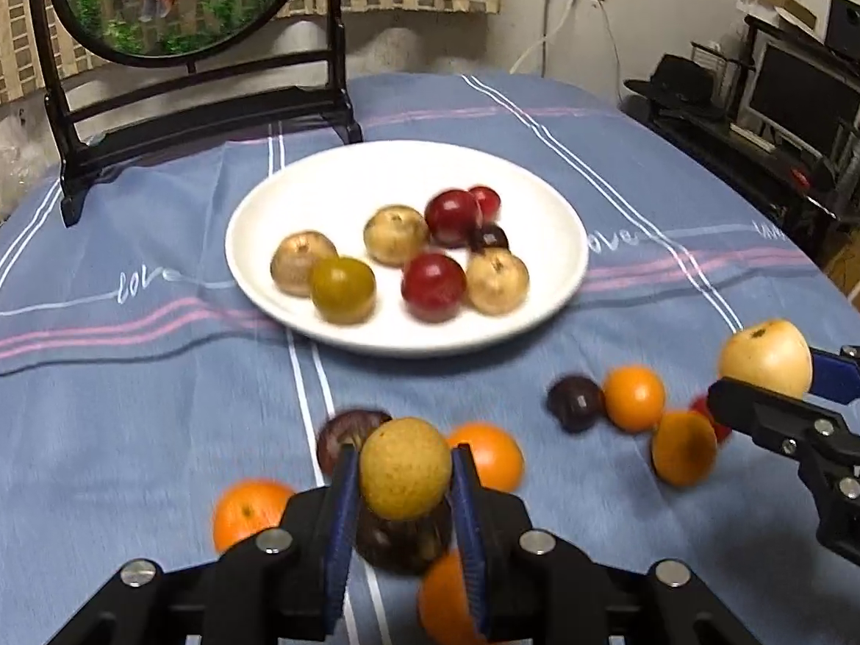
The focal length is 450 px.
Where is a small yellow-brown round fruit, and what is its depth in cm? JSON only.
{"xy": [404, 463], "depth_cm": 10.7}
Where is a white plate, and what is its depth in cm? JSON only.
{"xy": [331, 191], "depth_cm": 37.4}
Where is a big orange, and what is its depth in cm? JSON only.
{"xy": [249, 506], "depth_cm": 16.6}
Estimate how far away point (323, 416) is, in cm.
23.0
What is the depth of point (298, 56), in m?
0.440
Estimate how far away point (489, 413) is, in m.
0.238
